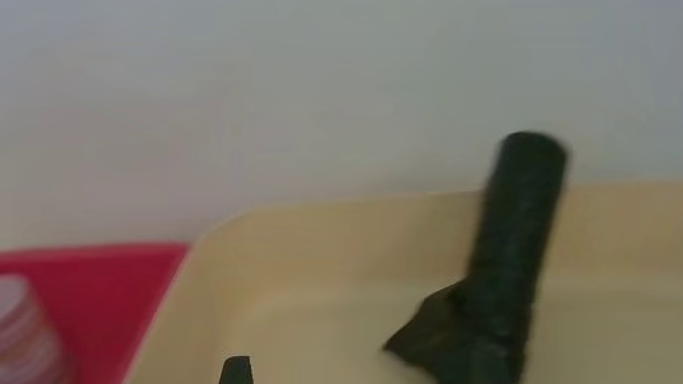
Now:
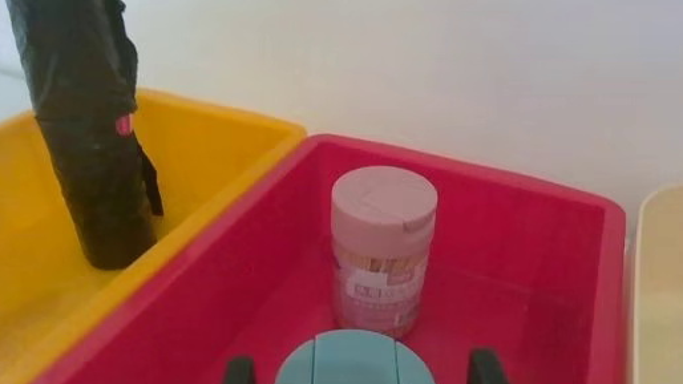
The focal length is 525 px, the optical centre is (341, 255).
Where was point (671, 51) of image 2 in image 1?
[219, 114]
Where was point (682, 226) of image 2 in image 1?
[258, 242]
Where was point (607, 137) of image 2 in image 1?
[219, 182]
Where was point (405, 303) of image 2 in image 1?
[44, 377]
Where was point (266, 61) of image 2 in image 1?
out of view
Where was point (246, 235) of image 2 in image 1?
out of view
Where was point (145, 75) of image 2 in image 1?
out of view
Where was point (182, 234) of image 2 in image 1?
out of view
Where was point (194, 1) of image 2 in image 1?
out of view
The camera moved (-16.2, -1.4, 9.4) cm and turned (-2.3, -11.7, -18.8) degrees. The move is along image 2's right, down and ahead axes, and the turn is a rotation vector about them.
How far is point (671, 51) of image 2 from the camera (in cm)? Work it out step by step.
Match in image 1: (219, 114)
Lens distortion: small
Corrected for the turn = (219, 114) rotated by (2.3, 11.7, 18.8) degrees = (380, 80)
Parallax in x = 380 − 671 = -291 px
Pixels from centre = 380 − 341 = 39 px
Depth = (focal length × move right − pixels from centre × move ahead) / parallax = (525 × (-16.2) − 39 × 9.4) / (-291) = (-8505 − 366.6) / (-291) = -8871.6 / (-291) = 30.5 cm
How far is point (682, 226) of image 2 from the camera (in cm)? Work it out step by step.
Match in image 1: (258, 242)
Lens distortion: small
Corrected for the turn = (258, 242) rotated by (2.3, 11.7, 18.8) degrees = (376, 213)
Parallax in x = 376 − 682 = -306 px
Pixels from centre = 376 − 341 = 35 px
Depth = (focal length × move right − pixels from centre × move ahead) / parallax = (525 × (-16.2) − 35 × 9.4) / (-306) = (-8505 − 329) / (-306) = -8834 / (-306) = 28.9 cm
